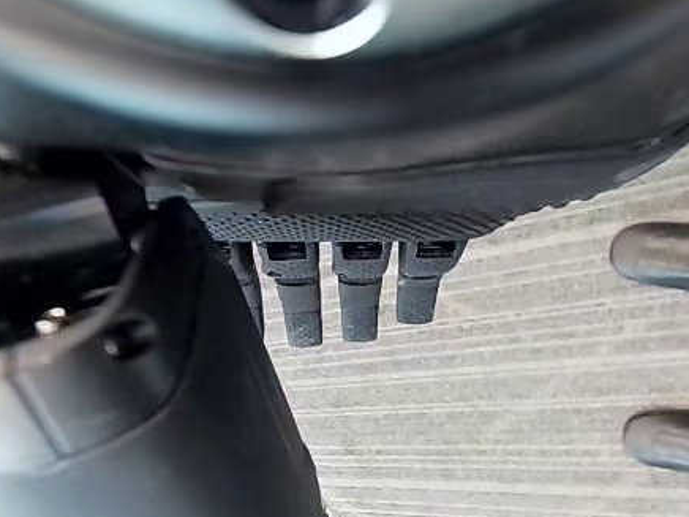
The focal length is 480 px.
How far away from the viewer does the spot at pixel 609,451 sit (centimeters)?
60.8 cm

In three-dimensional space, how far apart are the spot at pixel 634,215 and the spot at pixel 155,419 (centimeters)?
62.9 cm

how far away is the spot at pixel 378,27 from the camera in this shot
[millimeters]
49 mm

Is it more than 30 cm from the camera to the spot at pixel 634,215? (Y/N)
Y

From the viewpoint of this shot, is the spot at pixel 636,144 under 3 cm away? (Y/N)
N

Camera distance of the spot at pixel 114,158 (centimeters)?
5.8 cm

